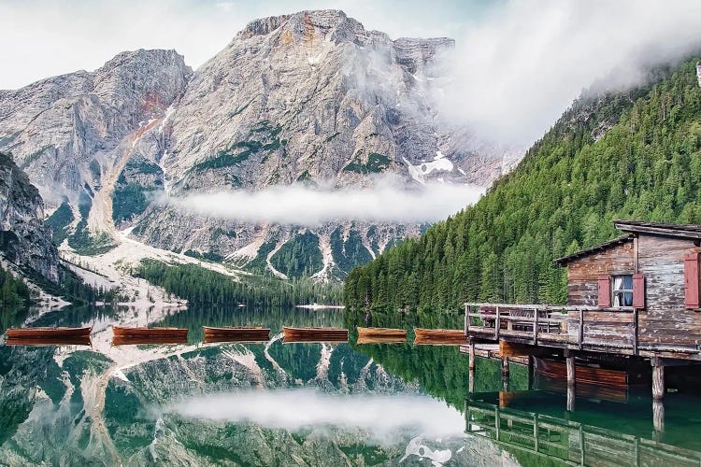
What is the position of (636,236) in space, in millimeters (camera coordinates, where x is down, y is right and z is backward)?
(168, 14703, -31797)

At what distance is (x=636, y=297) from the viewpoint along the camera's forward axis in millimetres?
31359

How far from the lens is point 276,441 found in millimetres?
27188

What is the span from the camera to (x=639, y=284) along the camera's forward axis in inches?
1232

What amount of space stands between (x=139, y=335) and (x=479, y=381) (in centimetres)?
4852

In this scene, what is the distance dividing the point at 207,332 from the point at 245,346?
27.0ft

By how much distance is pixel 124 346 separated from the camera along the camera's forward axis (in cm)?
7031

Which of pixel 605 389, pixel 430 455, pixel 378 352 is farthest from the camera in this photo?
pixel 378 352

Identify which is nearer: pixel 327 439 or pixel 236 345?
pixel 327 439

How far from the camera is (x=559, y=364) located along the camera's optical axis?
1650 inches

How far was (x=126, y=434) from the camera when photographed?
94.4ft

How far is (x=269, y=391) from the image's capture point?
40.8 meters

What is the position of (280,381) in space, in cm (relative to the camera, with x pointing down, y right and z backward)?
(1092, -514, -4569)

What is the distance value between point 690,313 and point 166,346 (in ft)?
189

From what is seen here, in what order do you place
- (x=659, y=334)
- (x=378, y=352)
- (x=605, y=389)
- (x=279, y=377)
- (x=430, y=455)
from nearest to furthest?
(x=430, y=455) < (x=659, y=334) < (x=605, y=389) < (x=279, y=377) < (x=378, y=352)

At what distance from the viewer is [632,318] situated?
31297 millimetres

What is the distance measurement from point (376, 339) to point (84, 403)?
4752 centimetres

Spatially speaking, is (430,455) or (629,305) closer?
(430,455)

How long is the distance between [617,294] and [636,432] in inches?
328

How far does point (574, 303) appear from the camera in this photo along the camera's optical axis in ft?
125

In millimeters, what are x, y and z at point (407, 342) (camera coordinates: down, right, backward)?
(13544, 7034, -77062)

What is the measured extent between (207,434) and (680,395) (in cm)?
2772

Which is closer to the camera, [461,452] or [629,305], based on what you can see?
[461,452]
